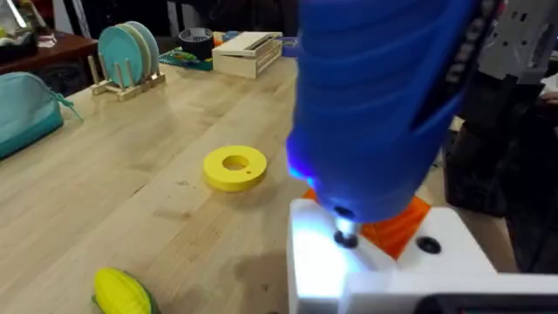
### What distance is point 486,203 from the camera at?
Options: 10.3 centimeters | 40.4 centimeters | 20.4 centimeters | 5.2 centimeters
40.4 centimeters

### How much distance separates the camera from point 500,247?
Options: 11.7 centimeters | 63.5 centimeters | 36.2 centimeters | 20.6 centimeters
36.2 centimeters

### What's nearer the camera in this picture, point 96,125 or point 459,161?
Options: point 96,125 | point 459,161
point 459,161

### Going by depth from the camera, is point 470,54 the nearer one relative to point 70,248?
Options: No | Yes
Yes

